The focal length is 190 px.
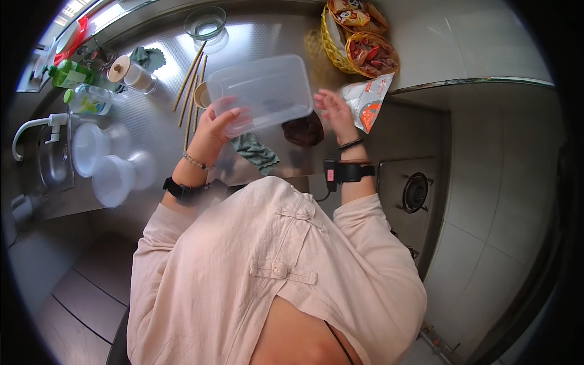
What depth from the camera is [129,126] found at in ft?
1.24

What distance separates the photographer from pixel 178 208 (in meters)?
0.27

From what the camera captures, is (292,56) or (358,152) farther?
(358,152)

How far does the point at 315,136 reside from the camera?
510 millimetres

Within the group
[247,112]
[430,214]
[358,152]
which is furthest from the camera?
[430,214]

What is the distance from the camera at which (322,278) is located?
185mm

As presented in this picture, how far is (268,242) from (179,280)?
111 mm

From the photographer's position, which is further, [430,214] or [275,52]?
[430,214]

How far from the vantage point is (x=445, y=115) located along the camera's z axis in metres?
0.57

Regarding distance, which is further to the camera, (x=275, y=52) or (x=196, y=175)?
(x=275, y=52)

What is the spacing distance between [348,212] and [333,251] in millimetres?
170

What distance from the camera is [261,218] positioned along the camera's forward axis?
0.803 feet

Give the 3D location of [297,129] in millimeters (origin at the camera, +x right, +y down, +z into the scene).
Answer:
(31, -164, 497)

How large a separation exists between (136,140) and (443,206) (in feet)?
4.19

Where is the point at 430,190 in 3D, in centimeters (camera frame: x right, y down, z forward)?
(65.6, 0.8, 66.9)

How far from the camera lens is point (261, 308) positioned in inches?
6.15

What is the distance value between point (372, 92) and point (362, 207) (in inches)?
11.56

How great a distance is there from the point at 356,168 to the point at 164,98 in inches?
21.01

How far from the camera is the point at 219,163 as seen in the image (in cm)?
65.8

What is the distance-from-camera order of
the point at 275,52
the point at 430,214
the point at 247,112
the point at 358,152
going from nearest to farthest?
the point at 247,112
the point at 358,152
the point at 275,52
the point at 430,214

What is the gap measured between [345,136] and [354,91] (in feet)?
0.67

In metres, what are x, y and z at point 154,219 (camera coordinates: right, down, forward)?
(-0.229, 0.053, 0.261)

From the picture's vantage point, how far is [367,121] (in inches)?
16.13
